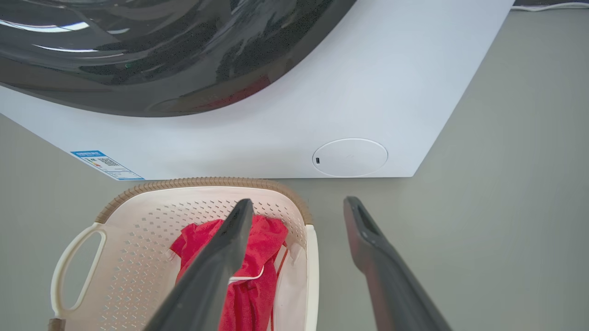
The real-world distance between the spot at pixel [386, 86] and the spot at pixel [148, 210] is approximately 36.4 cm.
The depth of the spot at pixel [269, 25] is 15.3 cm.
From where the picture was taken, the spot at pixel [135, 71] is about 19.8 cm away.
